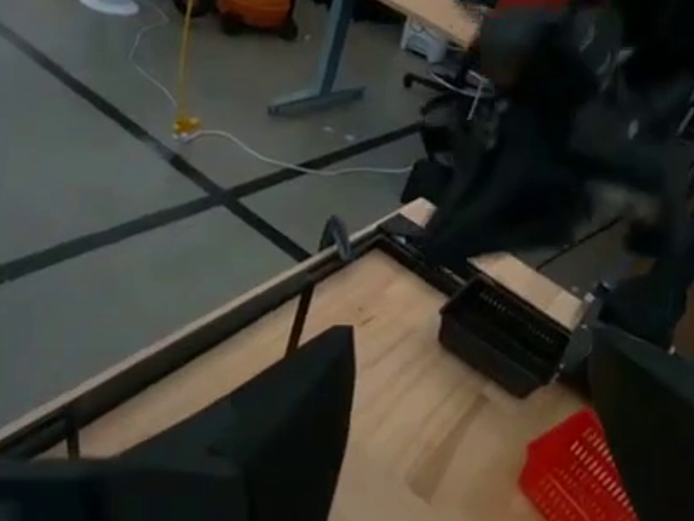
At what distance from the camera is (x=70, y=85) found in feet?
9.041

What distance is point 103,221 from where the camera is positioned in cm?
210.8

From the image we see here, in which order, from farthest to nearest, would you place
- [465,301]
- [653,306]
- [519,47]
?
[465,301] > [653,306] > [519,47]

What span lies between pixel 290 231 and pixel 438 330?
1.657m

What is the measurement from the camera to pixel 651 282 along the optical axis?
0.595 metres

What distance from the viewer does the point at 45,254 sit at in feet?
6.285

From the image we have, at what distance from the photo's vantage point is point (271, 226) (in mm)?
2337

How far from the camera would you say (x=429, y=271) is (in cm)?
79.7

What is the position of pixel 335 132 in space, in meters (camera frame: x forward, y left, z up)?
(3.126, 0.052, 0.701)

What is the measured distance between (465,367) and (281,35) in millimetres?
3809

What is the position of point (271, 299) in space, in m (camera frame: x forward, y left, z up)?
(0.697, 0.088, -0.047)

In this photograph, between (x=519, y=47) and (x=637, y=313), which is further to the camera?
(x=637, y=313)

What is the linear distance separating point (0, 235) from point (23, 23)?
173.4 cm

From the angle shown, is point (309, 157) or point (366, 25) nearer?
point (309, 157)

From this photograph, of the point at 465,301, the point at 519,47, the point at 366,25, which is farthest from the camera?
the point at 366,25

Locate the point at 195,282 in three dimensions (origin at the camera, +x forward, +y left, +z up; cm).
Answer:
(197.8, 49.9, -7.2)

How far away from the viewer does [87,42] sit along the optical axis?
314.8cm

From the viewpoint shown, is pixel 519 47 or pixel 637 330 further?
pixel 637 330

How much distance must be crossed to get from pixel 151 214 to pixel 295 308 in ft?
5.423

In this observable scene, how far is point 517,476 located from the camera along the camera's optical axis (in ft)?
1.910

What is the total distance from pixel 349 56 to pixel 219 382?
3871mm

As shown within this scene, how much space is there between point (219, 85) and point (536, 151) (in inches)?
123.94

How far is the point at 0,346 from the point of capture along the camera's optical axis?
161.3 centimetres
